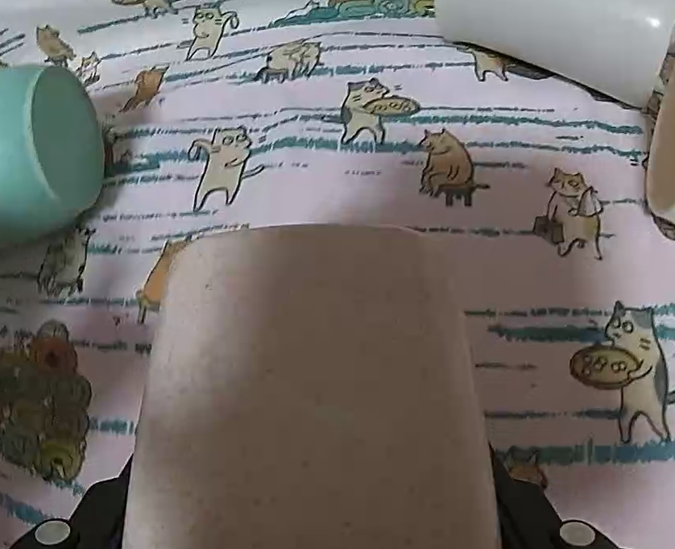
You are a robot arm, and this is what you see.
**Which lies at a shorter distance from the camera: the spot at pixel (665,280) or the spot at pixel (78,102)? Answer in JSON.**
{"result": "spot at pixel (665,280)"}

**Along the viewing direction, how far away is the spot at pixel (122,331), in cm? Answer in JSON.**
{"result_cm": 18.5}

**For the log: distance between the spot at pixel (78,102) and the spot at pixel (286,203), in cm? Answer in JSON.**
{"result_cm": 11.4}

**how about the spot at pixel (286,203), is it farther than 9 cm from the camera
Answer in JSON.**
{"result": true}

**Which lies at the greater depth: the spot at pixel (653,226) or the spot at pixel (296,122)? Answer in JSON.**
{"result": "spot at pixel (296,122)"}

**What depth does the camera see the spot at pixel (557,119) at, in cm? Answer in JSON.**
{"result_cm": 21.4}

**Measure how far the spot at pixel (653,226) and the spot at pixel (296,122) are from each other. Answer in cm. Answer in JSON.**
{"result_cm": 16.9}

